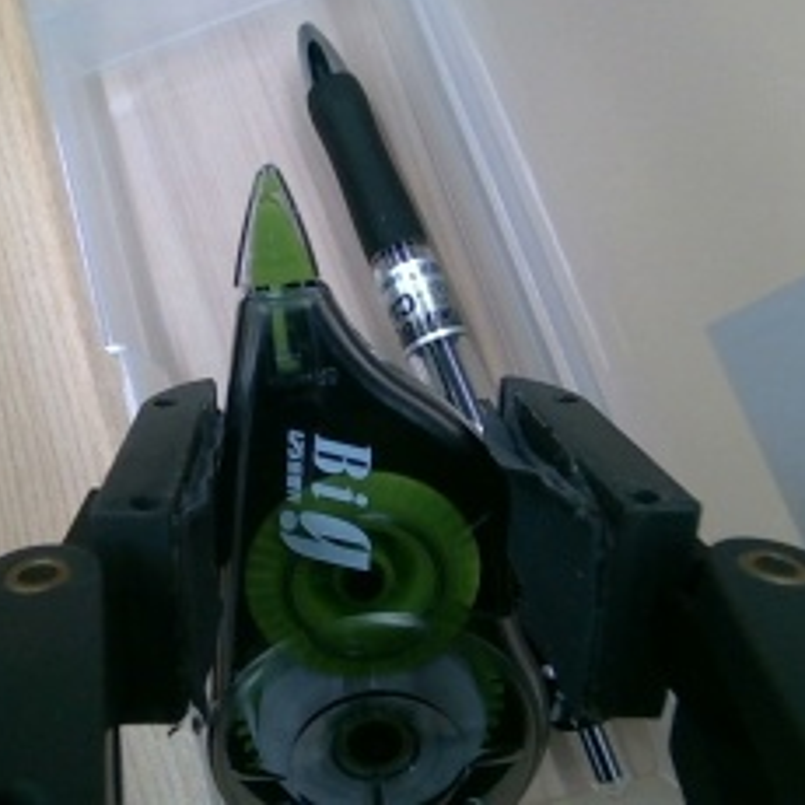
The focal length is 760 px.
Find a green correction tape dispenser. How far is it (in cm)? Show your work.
Pixel: (372, 687)
Opposite edges: (229, 484), (502, 484)
Span in the image = 502 - 229 = 273 px
Physical span: about 3.0 cm
Distance from the camera = focal length * physical span / span in the image = 760 * 3.0 / 273 = 8.4 cm
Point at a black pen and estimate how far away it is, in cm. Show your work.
Pixel: (383, 215)
Opposite edges: (362, 237), (417, 214)
Span in the image = sqrt((417 - 362)^2 + (237 - 214)^2) = 60 px
Physical span: about 1.1 cm
Distance from the camera = focal length * physical span / span in the image = 760 * 1.1 / 60 = 13.9 cm
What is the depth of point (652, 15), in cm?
15.2
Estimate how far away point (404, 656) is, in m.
0.080
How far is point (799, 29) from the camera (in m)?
0.146
